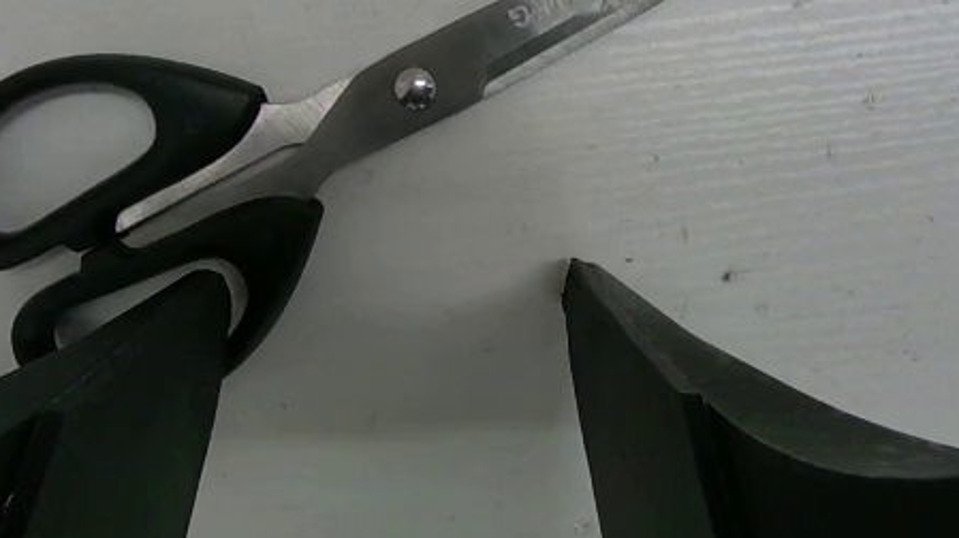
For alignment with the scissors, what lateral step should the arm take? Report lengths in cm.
2.6 centimeters to the left
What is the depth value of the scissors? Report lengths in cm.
14.6 centimeters
